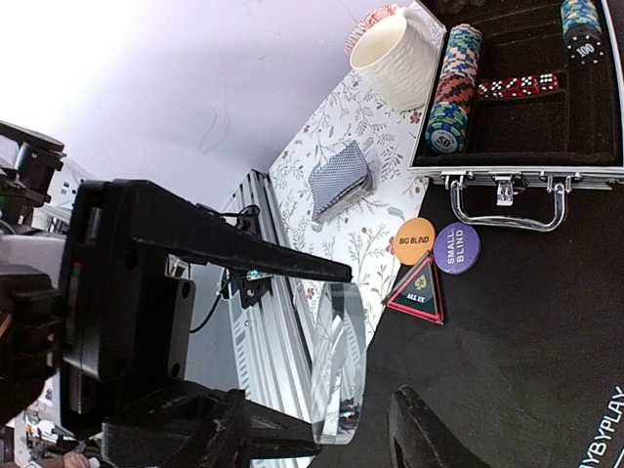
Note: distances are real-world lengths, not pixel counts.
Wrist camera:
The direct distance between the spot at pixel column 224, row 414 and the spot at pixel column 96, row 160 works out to 72.3 centimeters.
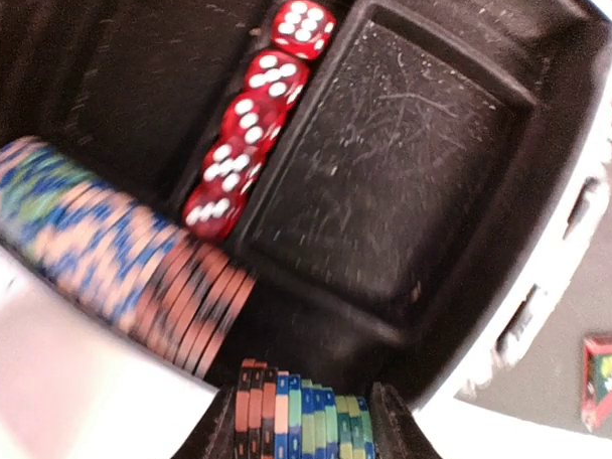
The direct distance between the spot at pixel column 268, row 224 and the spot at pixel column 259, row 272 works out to 1.8 centimeters.
